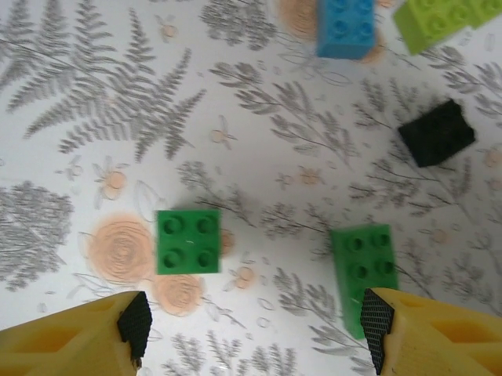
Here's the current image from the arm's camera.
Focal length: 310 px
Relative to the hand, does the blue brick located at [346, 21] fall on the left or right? Right for the blue brick located at [346, 21].
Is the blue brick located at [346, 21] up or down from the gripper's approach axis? Move up.
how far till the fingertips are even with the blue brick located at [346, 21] Approx. 136 millimetres.
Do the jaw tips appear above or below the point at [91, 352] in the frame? In the frame, the jaw tips are above the point at [91, 352].
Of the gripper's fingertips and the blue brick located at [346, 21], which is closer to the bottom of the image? The gripper's fingertips are closer to the bottom edge than the blue brick located at [346, 21].
